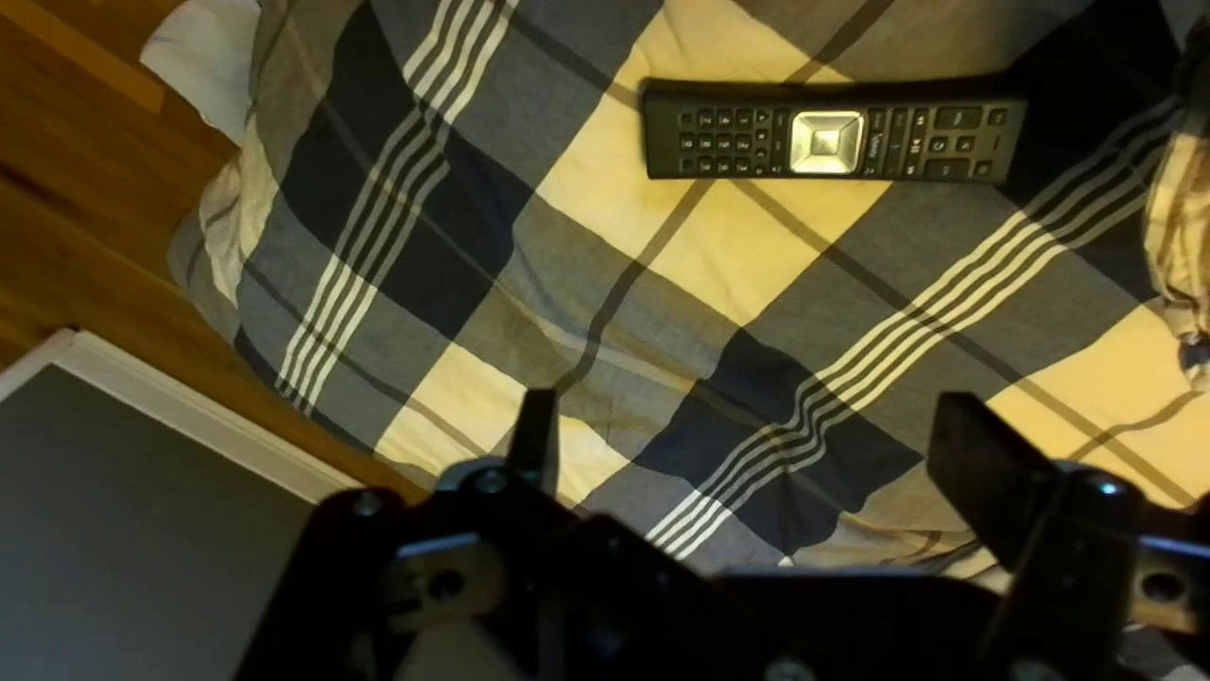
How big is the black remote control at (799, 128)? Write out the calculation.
Actual span ≈ 18.1 cm
Edges: (643, 126), (1020, 131)
Apparent span = √((1020 − 643)² + (131 − 126)²) = 377 px
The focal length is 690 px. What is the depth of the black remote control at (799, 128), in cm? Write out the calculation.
Distance from the camera = focal length × actual span ÷ apparent span = 690 × 18.1 ÷ 377 = 33.1 cm
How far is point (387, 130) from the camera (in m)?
0.407
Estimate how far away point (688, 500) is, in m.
0.544
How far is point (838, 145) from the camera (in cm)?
35.0
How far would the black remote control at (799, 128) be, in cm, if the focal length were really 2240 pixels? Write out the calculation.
Distance from the camera = focal length × actual span ÷ apparent span = 2240 × 18.1 ÷ 377 = 107.5 cm
